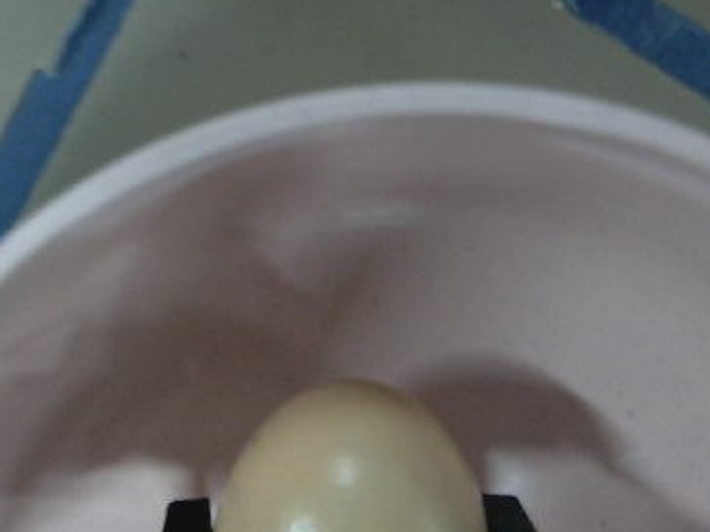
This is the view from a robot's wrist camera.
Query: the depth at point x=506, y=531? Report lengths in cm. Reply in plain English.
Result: Measured from the camera, point x=506, y=531 is 14.7 cm away.
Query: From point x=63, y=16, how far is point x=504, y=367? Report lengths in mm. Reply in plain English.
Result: The 3D distance between point x=63, y=16 and point x=504, y=367 comes to 106 mm.
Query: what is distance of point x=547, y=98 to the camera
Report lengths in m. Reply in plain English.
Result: The range from the camera to point x=547, y=98 is 0.169 m.
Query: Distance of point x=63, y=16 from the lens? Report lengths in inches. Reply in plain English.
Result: In camera coordinates, point x=63, y=16 has a depth of 6.3 in.
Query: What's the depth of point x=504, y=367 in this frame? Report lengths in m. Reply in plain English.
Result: The distance from the camera to point x=504, y=367 is 0.177 m.
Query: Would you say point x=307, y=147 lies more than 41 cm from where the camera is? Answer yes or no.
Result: no
